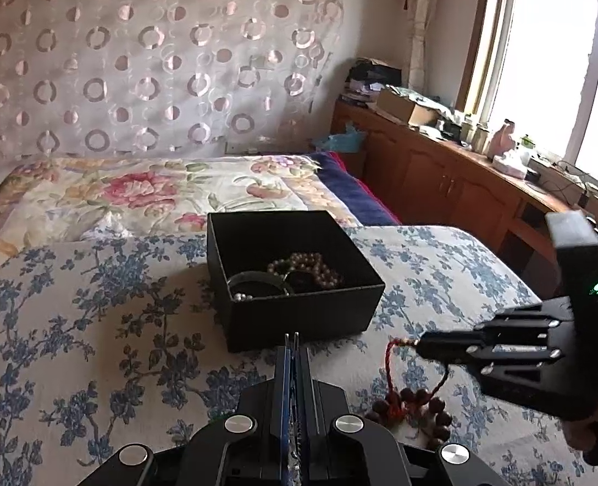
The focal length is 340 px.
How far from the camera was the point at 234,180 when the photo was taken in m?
1.269

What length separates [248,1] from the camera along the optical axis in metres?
1.659

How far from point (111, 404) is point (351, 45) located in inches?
97.23

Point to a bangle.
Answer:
[254, 278]

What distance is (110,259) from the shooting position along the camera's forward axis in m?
0.321

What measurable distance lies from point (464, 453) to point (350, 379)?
0.656 ft

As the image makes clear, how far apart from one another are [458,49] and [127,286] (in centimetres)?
226.3

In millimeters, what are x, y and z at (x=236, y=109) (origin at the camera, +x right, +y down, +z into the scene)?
(-394, -862, 2035)

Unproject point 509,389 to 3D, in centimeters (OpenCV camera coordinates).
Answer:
(12.9, 8.6, 16.3)

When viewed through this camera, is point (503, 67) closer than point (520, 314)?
No

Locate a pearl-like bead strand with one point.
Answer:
(310, 270)

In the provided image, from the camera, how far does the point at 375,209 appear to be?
1244 millimetres

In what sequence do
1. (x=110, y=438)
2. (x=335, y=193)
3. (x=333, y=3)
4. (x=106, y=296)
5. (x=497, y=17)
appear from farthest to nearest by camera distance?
(x=333, y=3) → (x=497, y=17) → (x=335, y=193) → (x=106, y=296) → (x=110, y=438)

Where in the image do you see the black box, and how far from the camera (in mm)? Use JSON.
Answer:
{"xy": [304, 317], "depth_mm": 254}

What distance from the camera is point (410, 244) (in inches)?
17.91

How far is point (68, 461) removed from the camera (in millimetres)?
144

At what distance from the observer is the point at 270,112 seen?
2111 mm

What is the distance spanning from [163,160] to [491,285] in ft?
4.168

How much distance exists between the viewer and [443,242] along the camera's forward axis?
48.2 centimetres

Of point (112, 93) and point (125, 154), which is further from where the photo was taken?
point (125, 154)
